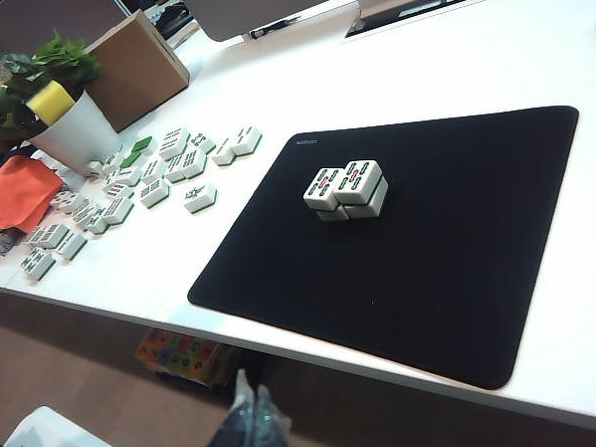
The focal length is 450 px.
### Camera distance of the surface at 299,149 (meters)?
approx. 0.630m

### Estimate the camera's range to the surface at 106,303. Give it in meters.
approx. 0.634m

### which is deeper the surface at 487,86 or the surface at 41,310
the surface at 41,310

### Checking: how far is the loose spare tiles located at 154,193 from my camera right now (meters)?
approx. 0.742m

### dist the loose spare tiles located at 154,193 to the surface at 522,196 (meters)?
approx. 0.554m

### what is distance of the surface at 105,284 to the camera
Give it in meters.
approx. 0.669m

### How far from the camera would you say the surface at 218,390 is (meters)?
approx. 1.383m

